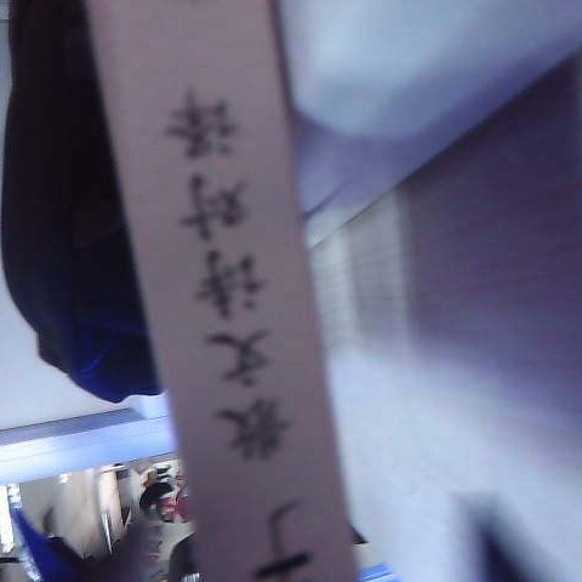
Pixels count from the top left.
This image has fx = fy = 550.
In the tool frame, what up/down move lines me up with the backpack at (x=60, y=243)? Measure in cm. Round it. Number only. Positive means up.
-5

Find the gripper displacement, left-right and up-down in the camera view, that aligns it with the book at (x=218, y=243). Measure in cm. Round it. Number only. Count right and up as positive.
-1, +6

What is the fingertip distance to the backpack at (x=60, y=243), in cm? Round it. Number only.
26

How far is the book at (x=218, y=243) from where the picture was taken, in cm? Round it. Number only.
5

